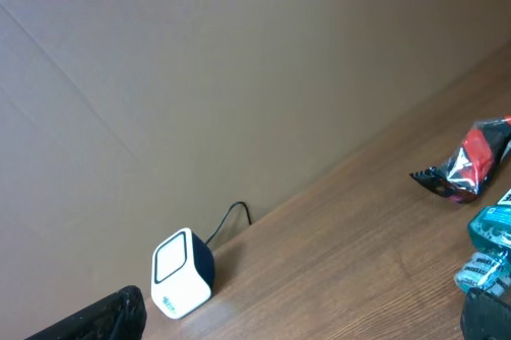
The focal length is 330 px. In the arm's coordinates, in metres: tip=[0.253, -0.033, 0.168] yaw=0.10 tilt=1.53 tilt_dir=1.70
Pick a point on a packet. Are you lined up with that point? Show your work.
Packet: at (456, 181)
Going straight down, the gripper lands: below the picture
Gap right in the picture ≈ 0.085 m
Gap up in the picture ≈ 0.257 m
Picture right, in the arm's axes = (cos(yaw), sin(yaw)) = (cos(0.10), sin(0.10)) = (0.995, 0.100)
Picture up, in the arm's axes = (-sin(yaw), cos(yaw)) = (-0.100, 0.995)
Move = gap right * picture right + gap up * picture up = 0.085 * (0.995, 0.100) + 0.257 * (-0.100, 0.995) = (0.059, 0.264) m
Target = tip + move = (0.253, -0.033) + (0.059, 0.264) = (0.312, 0.231) m
Distance to move = sqrt(0.059^2 + 0.264^2) = 0.271 m
Lined up (within 0.02 m)? 0.271 >= 0.02, so no
